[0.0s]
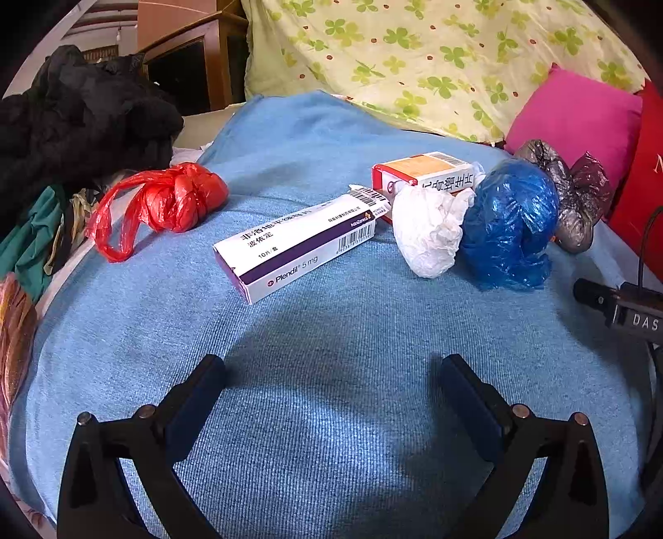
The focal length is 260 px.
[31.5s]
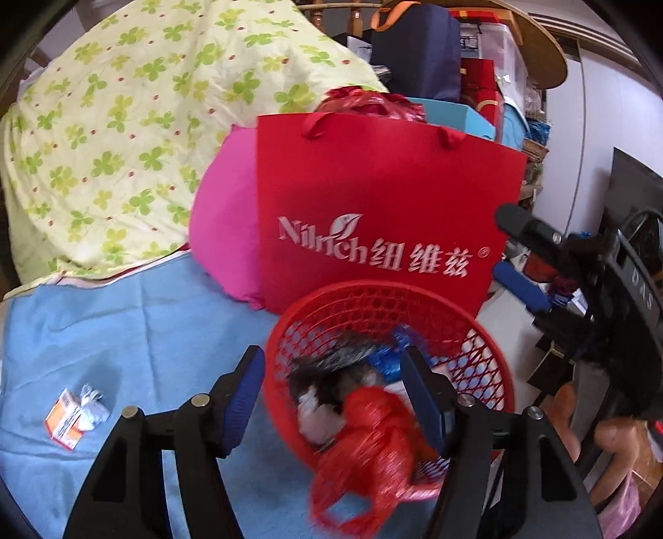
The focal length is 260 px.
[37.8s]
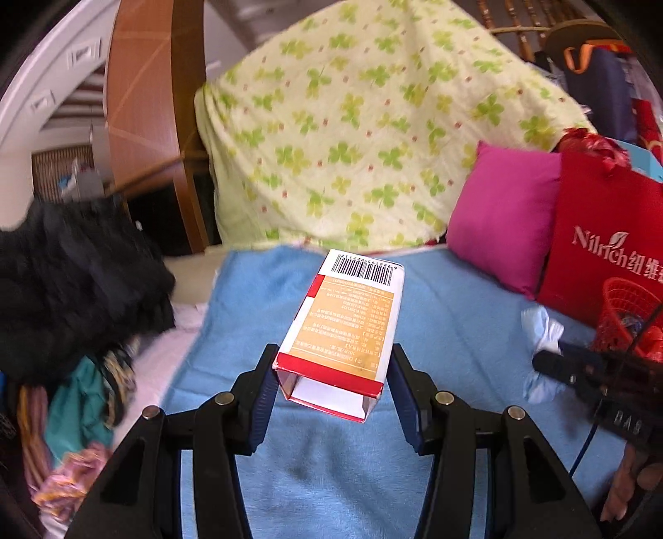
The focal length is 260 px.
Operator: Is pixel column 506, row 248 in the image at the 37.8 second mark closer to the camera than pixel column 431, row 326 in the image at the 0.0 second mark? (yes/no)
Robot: No.
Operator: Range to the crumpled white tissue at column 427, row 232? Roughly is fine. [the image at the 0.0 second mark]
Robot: 123 mm.
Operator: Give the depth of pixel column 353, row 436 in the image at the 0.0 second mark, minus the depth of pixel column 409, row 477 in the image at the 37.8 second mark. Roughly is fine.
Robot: -120 mm.
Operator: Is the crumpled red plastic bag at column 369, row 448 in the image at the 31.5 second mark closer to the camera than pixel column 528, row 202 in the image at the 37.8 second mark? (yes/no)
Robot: Yes.
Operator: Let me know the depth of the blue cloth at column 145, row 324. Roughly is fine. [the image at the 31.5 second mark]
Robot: 386 mm.
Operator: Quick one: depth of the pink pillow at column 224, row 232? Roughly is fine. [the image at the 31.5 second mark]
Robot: 425 mm.
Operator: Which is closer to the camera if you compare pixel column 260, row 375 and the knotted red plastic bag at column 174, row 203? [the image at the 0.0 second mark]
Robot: Pixel column 260, row 375.
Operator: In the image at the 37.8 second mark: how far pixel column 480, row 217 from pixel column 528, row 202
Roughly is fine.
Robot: 146 mm.
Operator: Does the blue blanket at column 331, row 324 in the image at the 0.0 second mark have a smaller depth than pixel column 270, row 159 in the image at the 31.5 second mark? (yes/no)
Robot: Yes.
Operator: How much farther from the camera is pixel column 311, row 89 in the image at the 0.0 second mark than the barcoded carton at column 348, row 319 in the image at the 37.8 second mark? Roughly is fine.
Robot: 572 mm.
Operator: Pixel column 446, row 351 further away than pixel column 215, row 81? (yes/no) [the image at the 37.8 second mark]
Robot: No.
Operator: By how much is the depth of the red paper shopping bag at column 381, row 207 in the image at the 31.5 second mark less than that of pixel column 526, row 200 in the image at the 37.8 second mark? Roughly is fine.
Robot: 158 mm.
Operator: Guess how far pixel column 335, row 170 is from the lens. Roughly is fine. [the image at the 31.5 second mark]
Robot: 247 mm.
